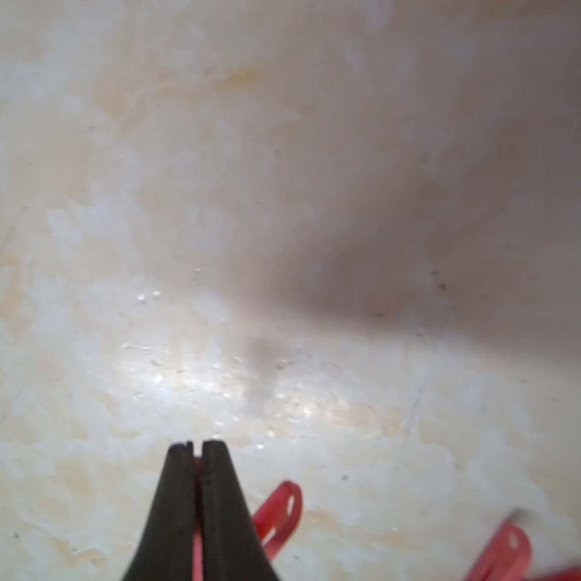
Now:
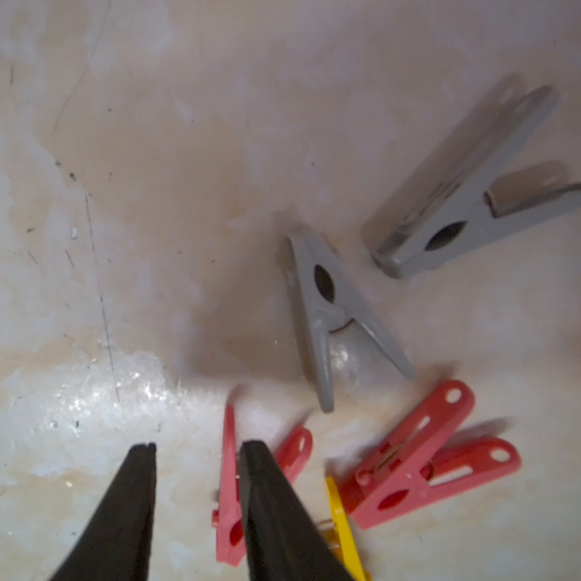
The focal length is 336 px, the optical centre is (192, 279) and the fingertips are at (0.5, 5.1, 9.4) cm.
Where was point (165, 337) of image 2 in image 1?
[470, 443]
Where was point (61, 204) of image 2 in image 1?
[421, 304]
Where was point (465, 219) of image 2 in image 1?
out of view
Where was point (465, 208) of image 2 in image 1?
out of view
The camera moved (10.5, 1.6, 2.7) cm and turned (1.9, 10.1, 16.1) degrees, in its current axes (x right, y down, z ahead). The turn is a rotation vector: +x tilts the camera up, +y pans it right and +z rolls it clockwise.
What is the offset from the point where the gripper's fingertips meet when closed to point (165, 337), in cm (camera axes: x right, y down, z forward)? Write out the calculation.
Match in image 1: (470, 443)
Lens distortion: small
Without the rotation = (470, 443) rotated by (-1.9, -10.1, -16.1) degrees = (416, 368)
Shift in x = 416 - 165 = 251 px
Pixels from centre = 416 - 192 = 224 px
Depth = (focal length * move right - pixels from centre * move ahead) / shift = (336 * 10.5 - 224 * 2.7) / 251 = (3528 - 604.8) / 251 = 2923.2 / 251 = 11.6 cm
Right of the camera = (x - centre x) * depth / focal length = (165 - 192) * 11.6 / 336 = -0.9 cm
Down from the camera = (y - centre y) * depth / focal length = (337 - 279) * 11.6 / 336 = 2.0 cm
From the fingertips = (right, down, depth) - fingertips = (-0.9, 2.0, 11.6) - (0.5, 5.1, 9.4) = (-1.4, -3.1, 2.2) cm
If I closed now, would that point be between the fingertips? no
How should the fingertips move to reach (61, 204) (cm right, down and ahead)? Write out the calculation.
Match in image 1: (421, 304)
Lens distortion: small
Without the rotation = (421, 304) rotated by (-1.9, -10.1, -16.1) degrees = (343, 262)
Shift in x = 343 - 61 = 282 px
Pixels from centre = 343 - 192 = 151 px
Depth = (focal length * move right - pixels from centre * move ahead) / shift = (336 * 10.5 - 151 * 2.7) / 282 = (3528 - 407.7) / 282 = 3120.3 / 282 = 11.1 cm
Right of the camera: about -4.3 cm
Down from the camera: about -2.3 cm
From the fingertips = (right, down, depth) - fingertips = (-4.3, -2.3, 11.1) - (0.5, 5.1, 9.4) = (-4.8, -7.4, 1.7) cm
If I closed now, would that point be between the fingertips? no
